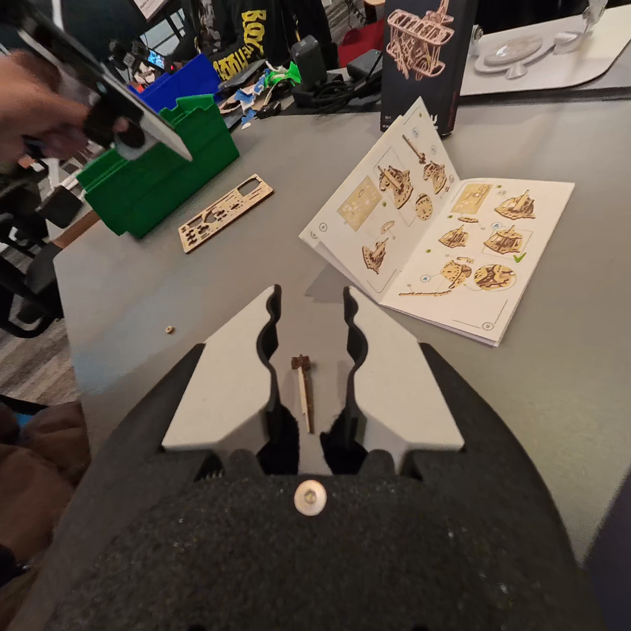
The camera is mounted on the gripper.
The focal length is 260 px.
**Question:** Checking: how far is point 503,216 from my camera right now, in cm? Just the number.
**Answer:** 22.5

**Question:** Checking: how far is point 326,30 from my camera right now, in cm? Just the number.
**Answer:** 112.6

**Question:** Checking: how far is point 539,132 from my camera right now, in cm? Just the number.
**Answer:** 26.6

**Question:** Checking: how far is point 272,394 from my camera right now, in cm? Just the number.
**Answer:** 7.5

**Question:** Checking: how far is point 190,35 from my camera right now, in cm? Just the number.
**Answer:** 104.7

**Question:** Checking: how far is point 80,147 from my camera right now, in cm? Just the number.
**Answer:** 28.9

